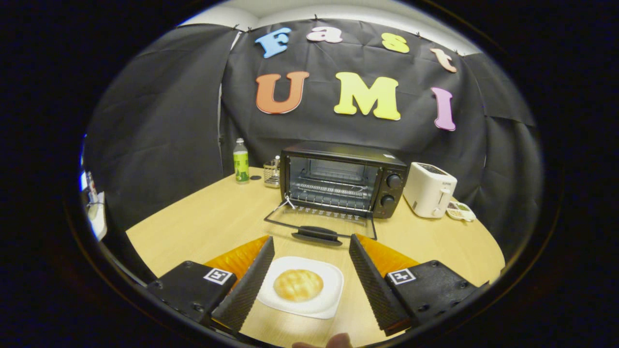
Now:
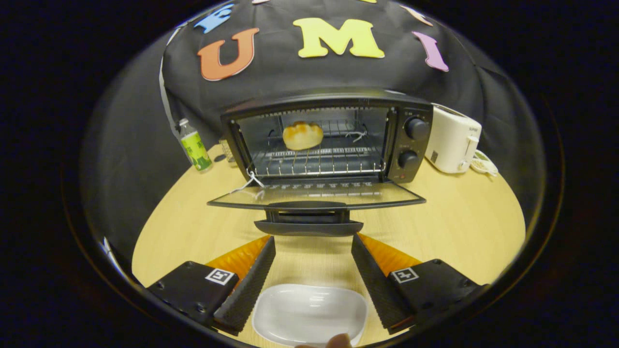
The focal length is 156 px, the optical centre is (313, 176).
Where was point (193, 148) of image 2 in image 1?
[241, 163]
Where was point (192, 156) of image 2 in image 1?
[237, 168]
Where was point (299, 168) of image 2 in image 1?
[318, 200]
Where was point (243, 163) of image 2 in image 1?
[284, 188]
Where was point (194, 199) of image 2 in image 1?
[227, 203]
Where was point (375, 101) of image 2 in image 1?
[371, 162]
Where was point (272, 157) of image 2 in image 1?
[300, 187]
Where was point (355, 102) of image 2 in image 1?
[359, 162]
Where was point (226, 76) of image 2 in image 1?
[275, 112]
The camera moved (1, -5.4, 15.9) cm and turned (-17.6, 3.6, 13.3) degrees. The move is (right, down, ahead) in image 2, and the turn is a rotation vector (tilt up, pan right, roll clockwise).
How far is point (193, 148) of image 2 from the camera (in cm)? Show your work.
In image 1: (241, 163)
Lens distortion: too large to triangulate
Estimated depth ≈ 34.9 cm
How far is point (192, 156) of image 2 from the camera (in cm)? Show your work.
In image 1: (237, 168)
Lens distortion: too large to triangulate
Estimated depth ≈ 36.3 cm
